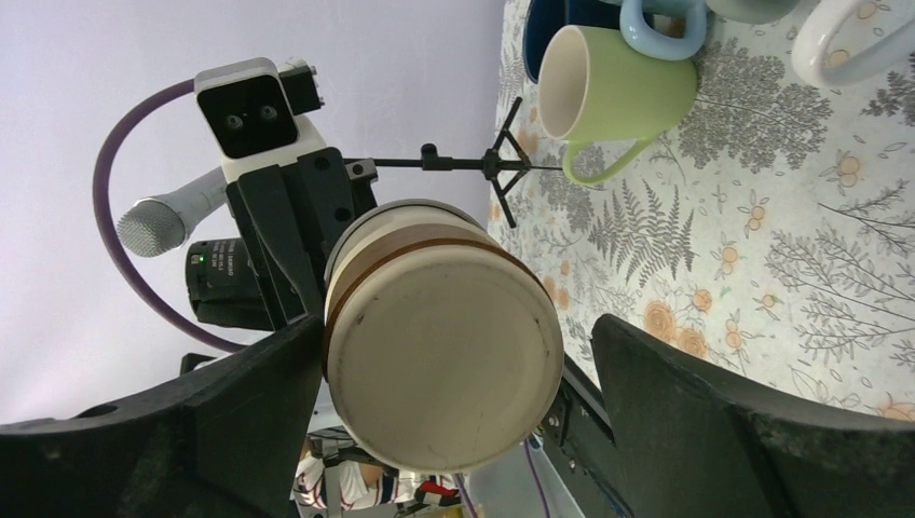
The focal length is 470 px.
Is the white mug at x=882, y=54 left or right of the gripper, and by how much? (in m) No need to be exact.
Right: 0.18 meters.
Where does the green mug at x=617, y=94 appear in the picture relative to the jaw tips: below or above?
Above.
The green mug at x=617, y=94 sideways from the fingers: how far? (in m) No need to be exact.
Right: 0.11 meters.
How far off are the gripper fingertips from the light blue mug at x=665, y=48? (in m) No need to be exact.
Around 0.27 meters.
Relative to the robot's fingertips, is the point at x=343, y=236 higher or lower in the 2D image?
Higher.
